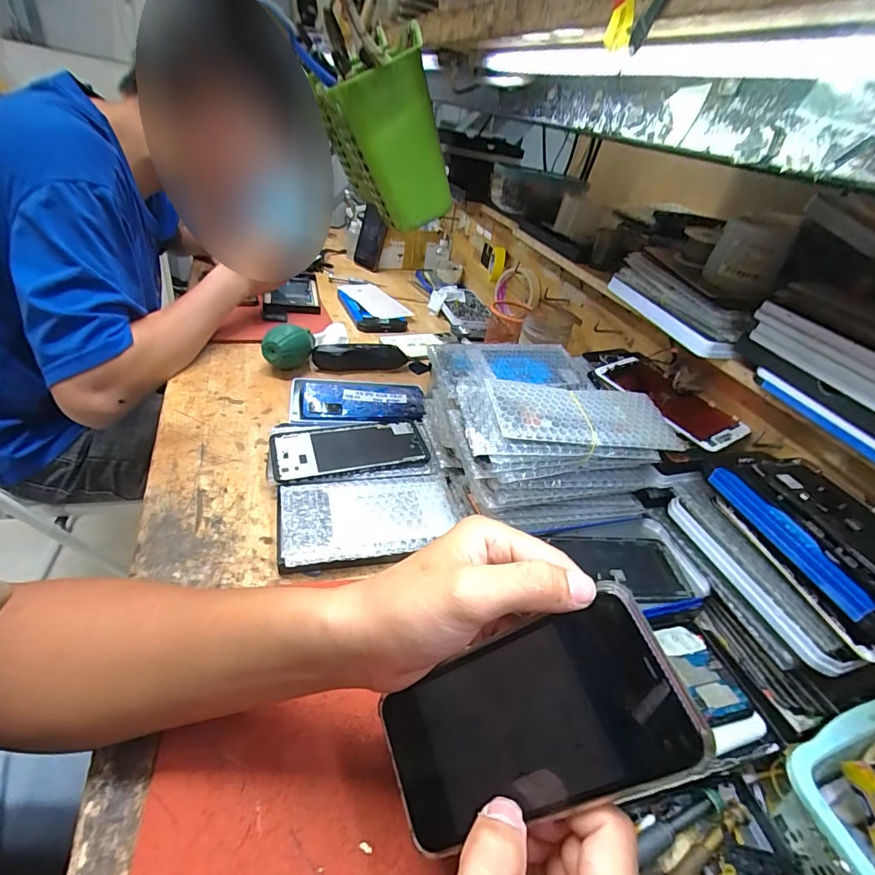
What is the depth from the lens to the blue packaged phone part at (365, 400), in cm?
58.5
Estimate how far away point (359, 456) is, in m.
0.480
